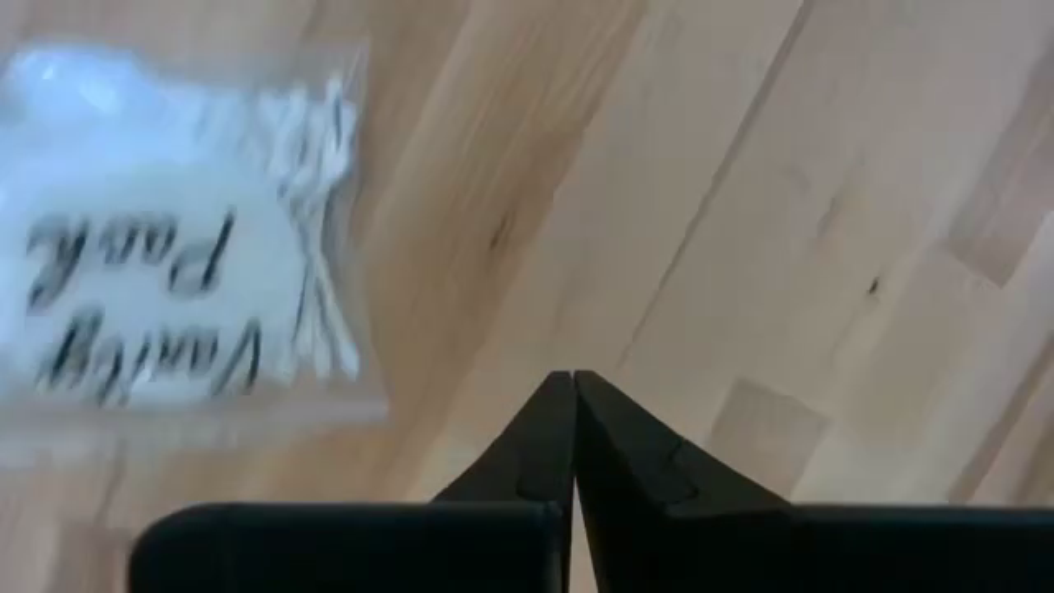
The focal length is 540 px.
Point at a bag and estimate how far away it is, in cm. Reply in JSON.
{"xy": [185, 343], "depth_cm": 14.6}
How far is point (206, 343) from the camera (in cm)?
14.7
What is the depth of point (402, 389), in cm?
16.3
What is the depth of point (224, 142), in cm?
13.8
